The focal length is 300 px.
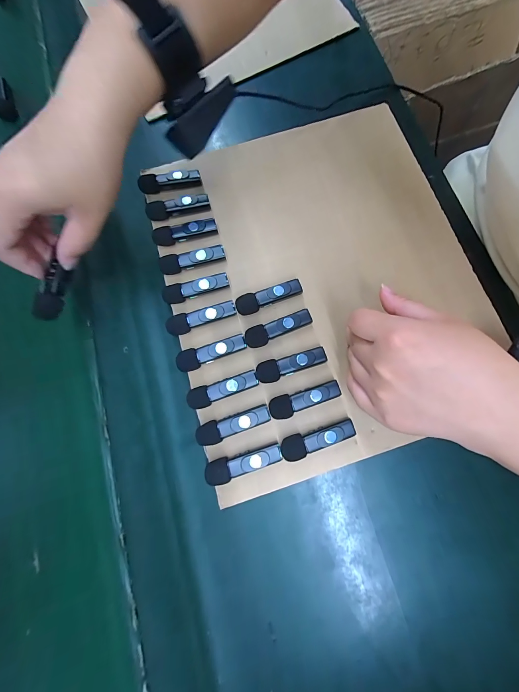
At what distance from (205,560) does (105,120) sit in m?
0.337

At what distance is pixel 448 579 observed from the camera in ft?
0.833

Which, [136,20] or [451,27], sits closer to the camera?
[136,20]

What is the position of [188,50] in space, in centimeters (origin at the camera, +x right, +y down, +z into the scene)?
(-4.9, -20.6, 18.6)

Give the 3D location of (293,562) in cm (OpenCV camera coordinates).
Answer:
(3.1, 17.5, 26.9)

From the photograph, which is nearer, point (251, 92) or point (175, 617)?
point (251, 92)

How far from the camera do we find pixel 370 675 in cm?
25.3

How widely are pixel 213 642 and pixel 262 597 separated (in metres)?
0.048

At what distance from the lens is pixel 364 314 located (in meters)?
0.204

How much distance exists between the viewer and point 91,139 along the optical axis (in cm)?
18.6

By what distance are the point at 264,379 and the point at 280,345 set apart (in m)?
0.036

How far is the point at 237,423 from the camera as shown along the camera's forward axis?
267 millimetres

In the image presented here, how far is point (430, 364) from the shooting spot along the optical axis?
172 mm

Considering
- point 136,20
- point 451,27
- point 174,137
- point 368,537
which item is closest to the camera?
point 136,20

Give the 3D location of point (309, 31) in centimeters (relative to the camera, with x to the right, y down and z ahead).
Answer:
(6.1, -38.9, 31.6)

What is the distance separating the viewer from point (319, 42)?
0.323 metres

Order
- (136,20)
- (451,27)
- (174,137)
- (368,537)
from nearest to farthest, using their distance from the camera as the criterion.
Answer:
(136,20), (174,137), (368,537), (451,27)

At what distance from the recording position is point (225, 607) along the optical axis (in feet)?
0.884

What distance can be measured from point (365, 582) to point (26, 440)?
1121mm

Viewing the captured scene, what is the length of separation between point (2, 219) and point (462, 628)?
449mm

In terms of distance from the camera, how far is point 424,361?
0.174m

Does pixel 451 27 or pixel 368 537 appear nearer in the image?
pixel 368 537

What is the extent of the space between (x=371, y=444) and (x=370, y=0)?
0.721 meters
